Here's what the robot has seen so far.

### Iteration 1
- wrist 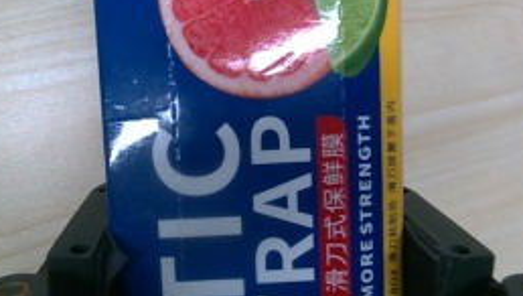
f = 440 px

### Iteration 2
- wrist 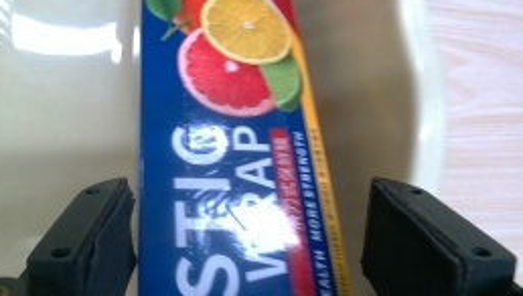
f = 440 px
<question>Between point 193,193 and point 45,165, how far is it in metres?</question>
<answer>0.164 m</answer>
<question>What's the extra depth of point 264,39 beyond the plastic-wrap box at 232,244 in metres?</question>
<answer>0.038 m</answer>
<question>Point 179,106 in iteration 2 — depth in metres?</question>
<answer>0.099 m</answer>
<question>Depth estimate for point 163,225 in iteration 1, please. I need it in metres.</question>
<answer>0.074 m</answer>
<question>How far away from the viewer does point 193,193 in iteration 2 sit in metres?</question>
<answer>0.089 m</answer>
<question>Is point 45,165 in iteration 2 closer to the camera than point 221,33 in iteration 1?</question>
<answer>no</answer>
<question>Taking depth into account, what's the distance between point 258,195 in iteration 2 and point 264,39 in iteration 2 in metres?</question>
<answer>0.051 m</answer>
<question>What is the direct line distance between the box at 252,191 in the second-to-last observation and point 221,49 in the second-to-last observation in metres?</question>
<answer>0.024 m</answer>
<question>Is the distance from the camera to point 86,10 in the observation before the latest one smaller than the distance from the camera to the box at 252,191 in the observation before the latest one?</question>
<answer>no</answer>
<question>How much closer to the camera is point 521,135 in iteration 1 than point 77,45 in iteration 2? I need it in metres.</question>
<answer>0.064 m</answer>
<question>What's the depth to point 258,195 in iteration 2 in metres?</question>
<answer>0.093 m</answer>
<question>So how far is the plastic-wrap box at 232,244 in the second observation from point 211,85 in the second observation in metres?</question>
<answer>0.039 m</answer>
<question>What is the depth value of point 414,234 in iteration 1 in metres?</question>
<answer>0.081 m</answer>
